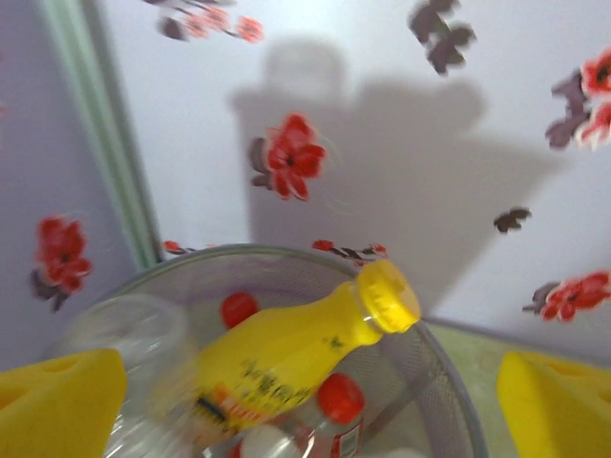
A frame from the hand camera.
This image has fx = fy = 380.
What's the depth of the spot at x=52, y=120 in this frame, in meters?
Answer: The spot at x=52, y=120 appears at a camera distance of 0.359 m.
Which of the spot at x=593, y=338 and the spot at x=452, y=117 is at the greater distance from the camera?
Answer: Between the spot at x=452, y=117 and the spot at x=593, y=338, the one that lies farther from the camera is the spot at x=593, y=338.
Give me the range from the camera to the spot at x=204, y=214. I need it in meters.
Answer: Relative to the camera, the spot at x=204, y=214 sits at a depth of 0.522 m.
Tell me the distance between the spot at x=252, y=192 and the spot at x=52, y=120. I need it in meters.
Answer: The spot at x=52, y=120 lies at a distance from the spot at x=252, y=192 of about 0.221 m.
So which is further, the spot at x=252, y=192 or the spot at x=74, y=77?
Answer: Of the two, the spot at x=252, y=192 and the spot at x=74, y=77, the farther is the spot at x=252, y=192.
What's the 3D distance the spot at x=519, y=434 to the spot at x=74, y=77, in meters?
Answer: The direct distance between the spot at x=519, y=434 and the spot at x=74, y=77 works out to 0.438 m.
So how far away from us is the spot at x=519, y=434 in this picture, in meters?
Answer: By my estimate, the spot at x=519, y=434 is 0.085 m from the camera.
